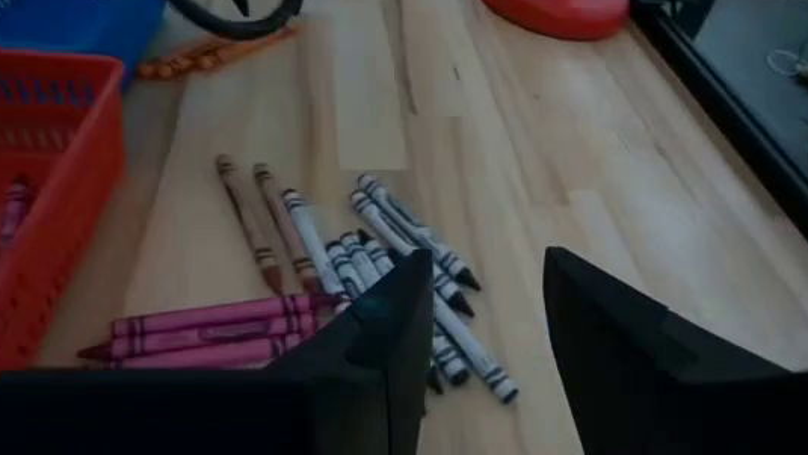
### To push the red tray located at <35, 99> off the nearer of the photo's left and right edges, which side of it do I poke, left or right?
Right

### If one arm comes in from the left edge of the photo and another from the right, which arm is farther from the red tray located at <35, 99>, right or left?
Right

